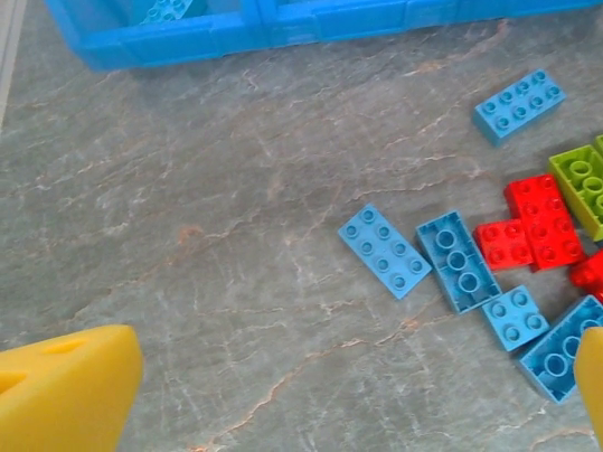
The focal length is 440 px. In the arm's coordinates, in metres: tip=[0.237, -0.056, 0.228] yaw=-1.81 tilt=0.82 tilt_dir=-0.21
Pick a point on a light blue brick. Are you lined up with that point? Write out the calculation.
Light blue brick: at (169, 1)
Going straight down, the gripper lands at: (371, 352)
Offset right in the image ~ -0.174 m
Offset up in the image ~ 0.291 m
Image right, in the arm's axes = (cos(yaw), sin(yaw)) = (cos(-1.81), sin(-1.81)) = (-0.237, -0.972)
Image up, in the arm's axes = (-sin(yaw), cos(yaw)) = (0.972, -0.237)
Move = offset right * image right + offset up * image up = -0.174 * (-0.237, -0.972) + 0.291 * (0.972, -0.237) = (0.324, 0.100) m
Target = tip + move = (0.237, -0.056) + (0.324, 0.100) = (0.561, 0.044) m
Distance to move = sqrt(0.324**2 + 0.100**2) = 0.339 m
Lined up (within 0.02 m)? 0.339 >= 0.02, so no
